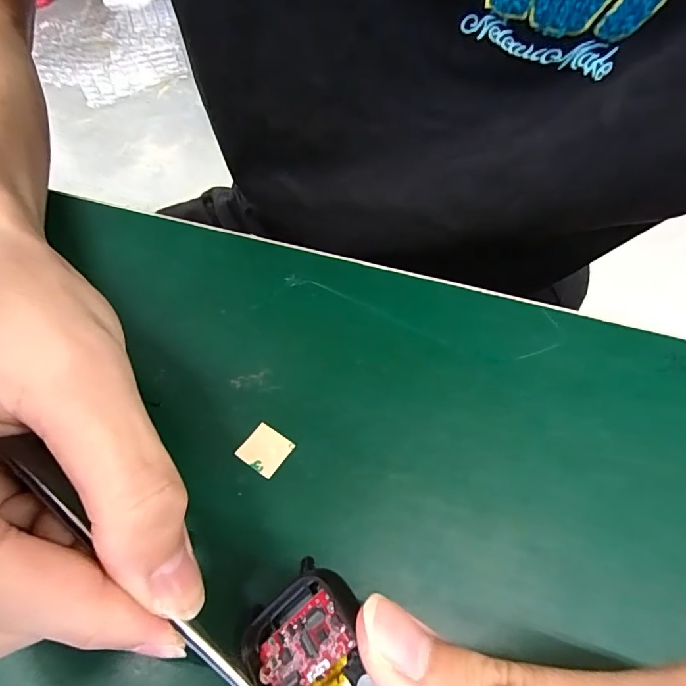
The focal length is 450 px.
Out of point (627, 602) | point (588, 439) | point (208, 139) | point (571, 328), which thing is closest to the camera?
point (627, 602)

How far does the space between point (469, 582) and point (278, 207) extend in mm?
298

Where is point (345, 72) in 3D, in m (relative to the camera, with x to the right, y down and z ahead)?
(0.000, -0.150, 0.263)

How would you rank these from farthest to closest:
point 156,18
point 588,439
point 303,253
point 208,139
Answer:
point 156,18 → point 208,139 → point 303,253 → point 588,439

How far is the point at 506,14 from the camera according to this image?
0.196m

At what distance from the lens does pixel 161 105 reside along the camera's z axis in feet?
5.310

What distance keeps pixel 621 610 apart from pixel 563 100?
206 millimetres

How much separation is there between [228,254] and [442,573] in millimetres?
157

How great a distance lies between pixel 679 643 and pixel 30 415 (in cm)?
18.0

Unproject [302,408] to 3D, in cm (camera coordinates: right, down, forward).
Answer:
(-1.5, 2.5, 16.5)

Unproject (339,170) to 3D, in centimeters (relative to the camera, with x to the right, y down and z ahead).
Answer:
(-0.4, -11.2, 30.6)

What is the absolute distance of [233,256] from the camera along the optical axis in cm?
20.8

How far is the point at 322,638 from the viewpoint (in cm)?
10.3

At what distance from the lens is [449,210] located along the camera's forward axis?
10.76 inches

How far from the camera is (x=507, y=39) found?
0.210 m

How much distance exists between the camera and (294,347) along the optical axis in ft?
0.600

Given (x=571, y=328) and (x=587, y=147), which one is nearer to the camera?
(x=571, y=328)

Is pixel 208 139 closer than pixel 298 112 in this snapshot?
No

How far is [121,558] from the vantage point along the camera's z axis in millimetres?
95

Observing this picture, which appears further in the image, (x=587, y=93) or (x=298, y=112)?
(x=298, y=112)

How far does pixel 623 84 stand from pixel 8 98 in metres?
0.278

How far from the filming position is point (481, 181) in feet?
0.830

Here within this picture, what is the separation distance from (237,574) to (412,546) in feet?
0.180
